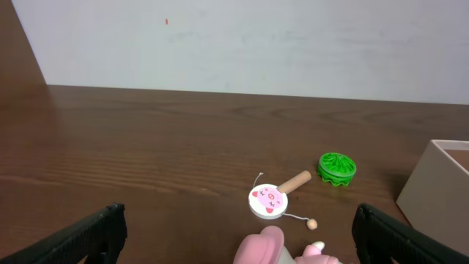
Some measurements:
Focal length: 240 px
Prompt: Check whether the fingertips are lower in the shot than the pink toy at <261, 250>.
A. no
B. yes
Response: A

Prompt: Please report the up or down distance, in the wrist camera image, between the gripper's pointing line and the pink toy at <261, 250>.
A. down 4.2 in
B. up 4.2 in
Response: A

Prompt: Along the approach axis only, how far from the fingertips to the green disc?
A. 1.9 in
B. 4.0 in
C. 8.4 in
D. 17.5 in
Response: C

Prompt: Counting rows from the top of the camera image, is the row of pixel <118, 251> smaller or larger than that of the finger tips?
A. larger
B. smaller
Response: A

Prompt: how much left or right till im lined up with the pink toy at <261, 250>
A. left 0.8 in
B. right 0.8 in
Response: B

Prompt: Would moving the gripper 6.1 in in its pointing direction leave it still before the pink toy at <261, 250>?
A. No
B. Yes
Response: A

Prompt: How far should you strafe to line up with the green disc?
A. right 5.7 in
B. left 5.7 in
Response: A

